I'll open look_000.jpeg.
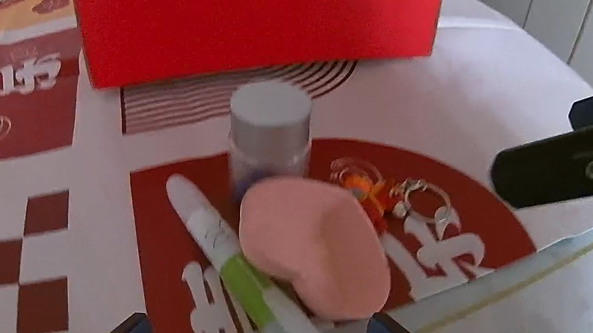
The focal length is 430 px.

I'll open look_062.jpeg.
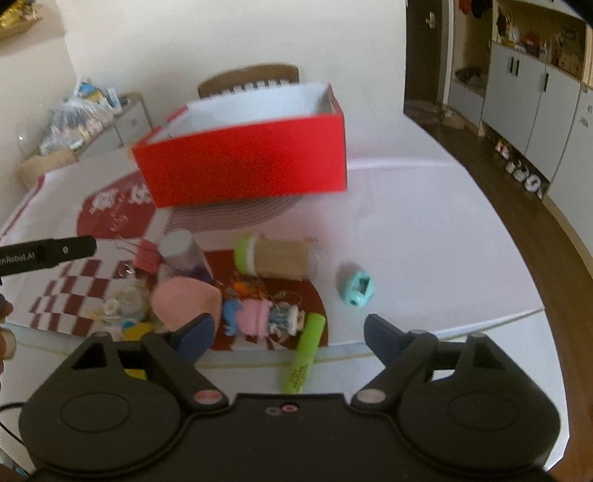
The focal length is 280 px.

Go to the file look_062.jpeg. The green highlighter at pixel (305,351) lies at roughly 22.4 cm from the camera.
